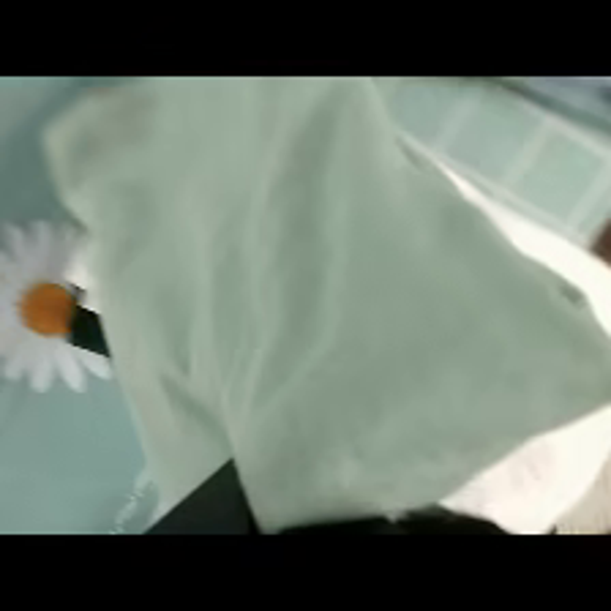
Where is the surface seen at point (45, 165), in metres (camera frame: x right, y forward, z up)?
(-0.149, 0.425, 0.119)

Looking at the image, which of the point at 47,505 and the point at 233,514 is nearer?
the point at 233,514

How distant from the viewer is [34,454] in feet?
1.581

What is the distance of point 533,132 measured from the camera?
1.359ft

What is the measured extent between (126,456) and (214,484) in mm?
340

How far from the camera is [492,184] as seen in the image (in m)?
0.422

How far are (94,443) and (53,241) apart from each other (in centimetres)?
15.5

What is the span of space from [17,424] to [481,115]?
39.8 cm

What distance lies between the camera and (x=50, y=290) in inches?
17.06

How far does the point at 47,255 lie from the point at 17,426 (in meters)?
0.136

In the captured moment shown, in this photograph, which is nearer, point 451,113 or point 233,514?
point 233,514

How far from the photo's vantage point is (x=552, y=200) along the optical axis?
0.423m

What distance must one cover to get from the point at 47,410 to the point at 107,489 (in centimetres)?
7.7

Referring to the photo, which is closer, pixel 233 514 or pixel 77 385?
pixel 233 514

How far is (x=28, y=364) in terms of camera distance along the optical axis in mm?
463

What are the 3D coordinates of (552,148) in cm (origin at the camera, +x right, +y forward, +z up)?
(19.0, 41.6, 12.7)

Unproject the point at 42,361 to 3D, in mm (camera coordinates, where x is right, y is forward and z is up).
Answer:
(-165, 462, -16)

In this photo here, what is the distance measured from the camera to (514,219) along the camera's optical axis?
426 millimetres

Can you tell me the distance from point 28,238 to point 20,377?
10.4cm

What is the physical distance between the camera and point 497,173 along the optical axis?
0.420 m

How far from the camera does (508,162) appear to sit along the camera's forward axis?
41.8 cm
